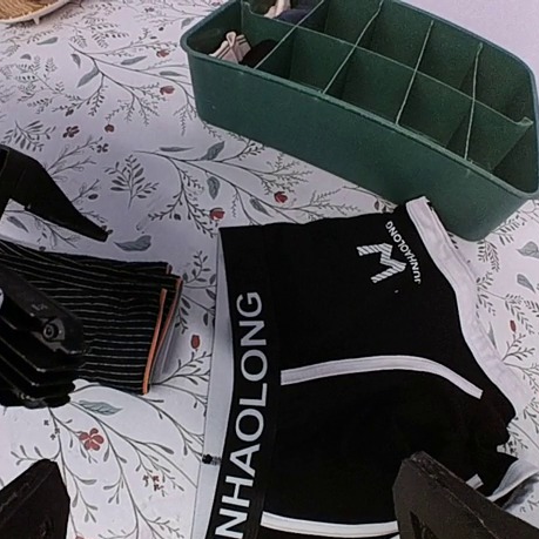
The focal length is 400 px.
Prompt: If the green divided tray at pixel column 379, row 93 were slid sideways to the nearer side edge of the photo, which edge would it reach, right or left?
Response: Right.

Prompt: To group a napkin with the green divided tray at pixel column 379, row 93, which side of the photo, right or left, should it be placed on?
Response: Right.

